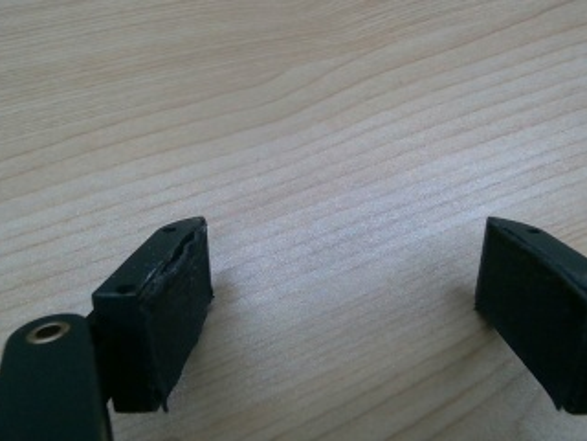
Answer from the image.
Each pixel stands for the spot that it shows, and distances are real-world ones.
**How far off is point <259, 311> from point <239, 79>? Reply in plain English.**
About 0.086 m, straight-line.

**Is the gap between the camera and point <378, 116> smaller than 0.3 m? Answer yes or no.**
yes

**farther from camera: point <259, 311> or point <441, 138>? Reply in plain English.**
Point <441, 138> is more distant.

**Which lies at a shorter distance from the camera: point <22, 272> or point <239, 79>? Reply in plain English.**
Point <22, 272>, it seems.

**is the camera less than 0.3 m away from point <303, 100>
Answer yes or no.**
yes

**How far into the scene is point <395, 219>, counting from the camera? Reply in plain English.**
About 0.115 m.

